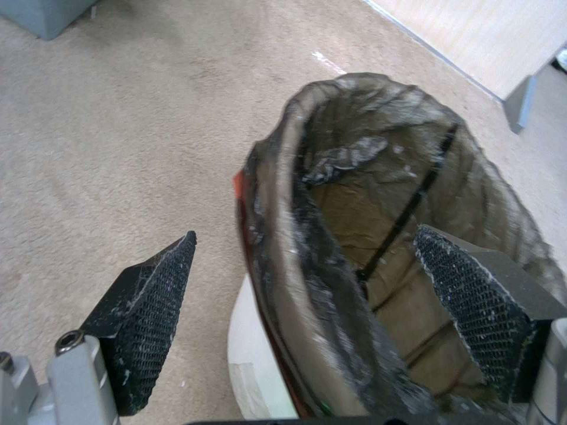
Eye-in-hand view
[request] Is the spot at pixel 63,297 more distant from the camera than 20 inches? Answer yes or no.
[reply] No.
[request] From the camera's point of view, is the spot at pixel 384,66 or the spot at pixel 92,222 farther away?
[reply] The spot at pixel 384,66.
[request] How far is the spot at pixel 25,86 from me, looking through this camera?
[reply] 15.4 inches.
